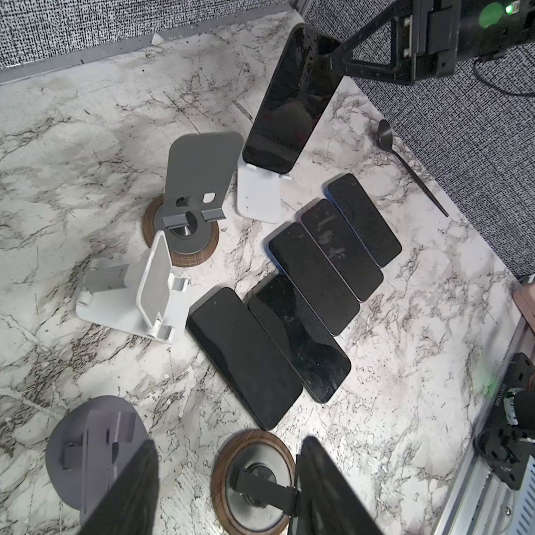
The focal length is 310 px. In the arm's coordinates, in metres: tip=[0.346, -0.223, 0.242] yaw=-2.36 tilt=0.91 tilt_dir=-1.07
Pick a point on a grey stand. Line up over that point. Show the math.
Grey stand: at (108, 445)
Where the gripper would land: (144, 431)
Error right in the picture ≈ -0.032 m
Error up in the picture ≈ -0.006 m
Picture right, in the arm's axes = (cos(yaw), sin(yaw)) = (cos(-2.36), sin(-2.36)) = (-0.710, -0.704)
Picture up, in the arm's axes = (-sin(yaw), cos(yaw)) = (0.704, -0.710)
Move = error right × picture right + error up × picture up = -0.032 × (-0.710, -0.704) + (-0.006) × (0.704, -0.710) = (0.018, 0.027) m
Target = tip + move = (0.346, -0.223) + (0.018, 0.027) = (0.364, -0.196) m
Distance to move = √(0.018² + 0.027²) = 0.032 m
Lined up before the move (within 0.02 m)? 0.032 ≥ 0.02, so no
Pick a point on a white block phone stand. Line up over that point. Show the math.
White block phone stand: at (142, 308)
Where the gripper would land: (144, 431)
Error right in the picture ≈ -0.019 m
Error up in the picture ≈ 0.085 m
Picture right, in the arm's axes = (cos(yaw), sin(yaw)) = (cos(-2.36), sin(-2.36)) = (-0.710, -0.704)
Picture up, in the arm's axes = (-sin(yaw), cos(yaw)) = (0.704, -0.710)
Move = error right × picture right + error up × picture up = -0.019 × (-0.710, -0.704) + 0.085 × (0.704, -0.710) = (0.073, -0.047) m
Target = tip + move = (0.346, -0.223) + (0.073, -0.047) = (0.419, -0.270) m
Distance to move = √(0.073² + (-0.047)²) = 0.087 m
Lined up before the move (within 0.02 m)? 0.087 ≥ 0.02, so no
